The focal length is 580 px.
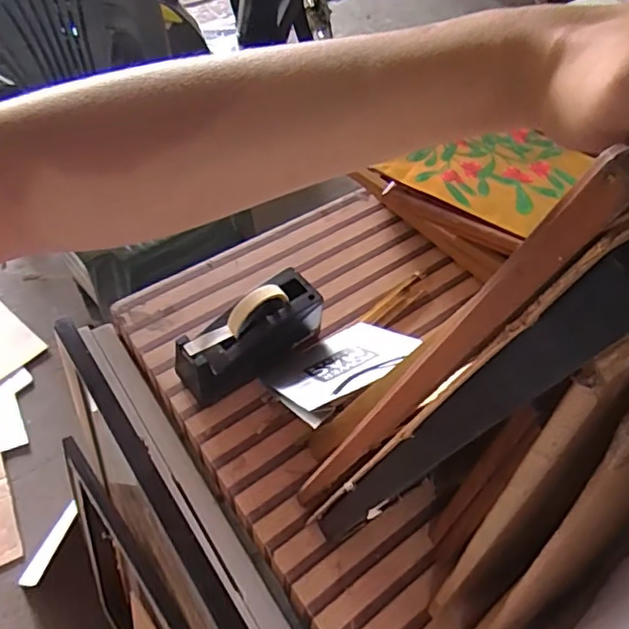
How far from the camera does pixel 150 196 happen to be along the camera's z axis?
0.26 metres

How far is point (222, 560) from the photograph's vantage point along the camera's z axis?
728mm

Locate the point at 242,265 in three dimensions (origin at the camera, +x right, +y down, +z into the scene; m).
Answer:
(-0.115, -0.080, 0.942)

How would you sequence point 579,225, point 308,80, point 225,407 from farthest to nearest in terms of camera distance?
point 225,407 → point 308,80 → point 579,225

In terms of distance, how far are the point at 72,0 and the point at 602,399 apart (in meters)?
1.40

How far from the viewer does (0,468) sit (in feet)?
4.90

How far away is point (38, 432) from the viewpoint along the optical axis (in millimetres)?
1587

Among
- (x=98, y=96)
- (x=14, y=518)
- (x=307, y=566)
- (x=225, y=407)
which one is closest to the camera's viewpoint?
(x=98, y=96)

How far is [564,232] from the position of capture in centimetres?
18.4

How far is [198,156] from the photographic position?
9.76 inches

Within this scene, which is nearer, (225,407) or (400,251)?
(225,407)

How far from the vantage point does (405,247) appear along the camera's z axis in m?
0.98

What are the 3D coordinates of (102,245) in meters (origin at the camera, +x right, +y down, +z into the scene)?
(-0.103, -0.034, 0.285)

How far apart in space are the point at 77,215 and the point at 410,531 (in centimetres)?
58.5

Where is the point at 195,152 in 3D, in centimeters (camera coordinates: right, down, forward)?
(-5.1, -6.9, 24.6)

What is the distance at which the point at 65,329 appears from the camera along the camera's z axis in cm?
72.1

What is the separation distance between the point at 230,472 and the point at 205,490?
8.5 cm

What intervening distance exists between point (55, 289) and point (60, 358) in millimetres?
239

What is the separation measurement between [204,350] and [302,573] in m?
0.29

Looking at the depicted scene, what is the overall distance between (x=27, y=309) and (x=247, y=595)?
4.547 feet

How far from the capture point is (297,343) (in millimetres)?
832

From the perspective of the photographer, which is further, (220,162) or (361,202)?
(361,202)
